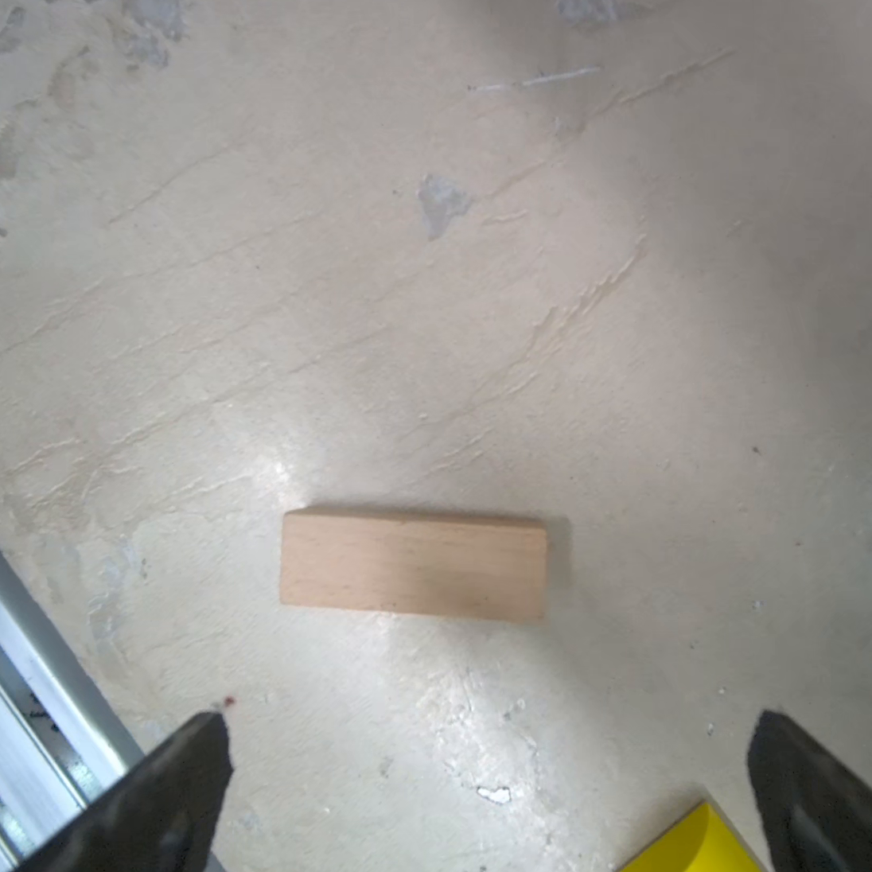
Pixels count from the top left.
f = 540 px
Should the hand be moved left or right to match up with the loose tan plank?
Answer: left
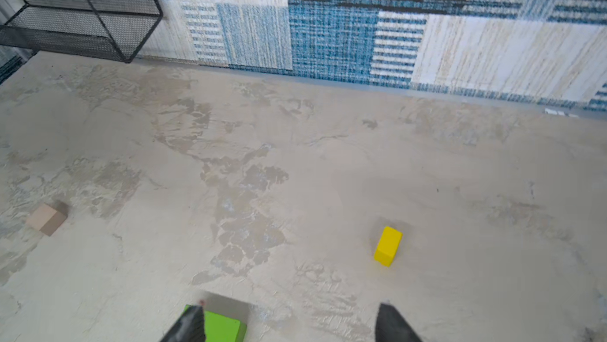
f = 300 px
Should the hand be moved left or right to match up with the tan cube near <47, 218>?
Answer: left
